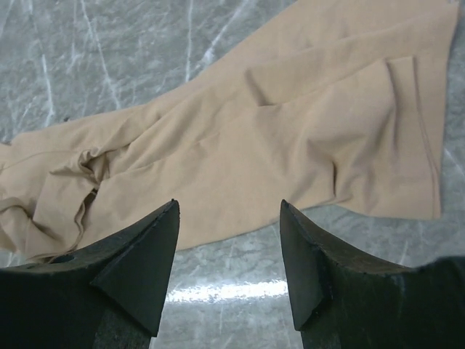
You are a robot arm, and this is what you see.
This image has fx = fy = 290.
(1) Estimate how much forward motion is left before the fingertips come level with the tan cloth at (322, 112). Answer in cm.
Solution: ~15.0 cm.
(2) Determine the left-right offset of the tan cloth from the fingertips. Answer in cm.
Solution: 8.9 cm right.
